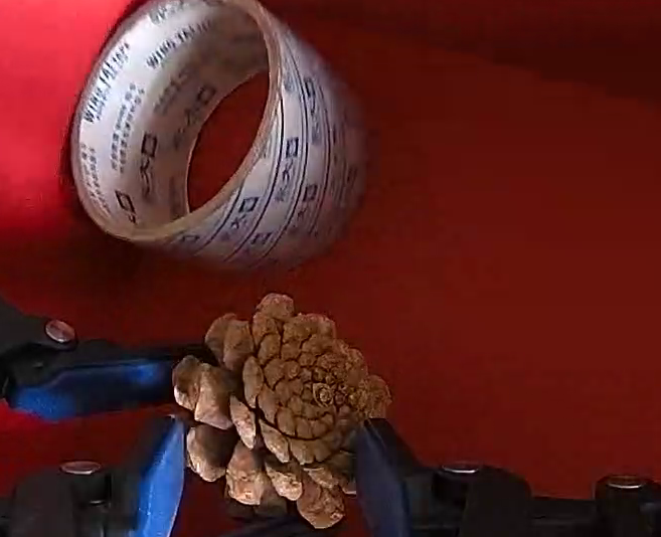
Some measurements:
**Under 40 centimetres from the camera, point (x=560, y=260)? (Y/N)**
Y

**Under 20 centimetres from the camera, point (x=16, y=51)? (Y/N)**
Y

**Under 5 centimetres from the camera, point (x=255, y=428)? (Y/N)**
N

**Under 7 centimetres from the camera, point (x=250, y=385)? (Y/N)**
N

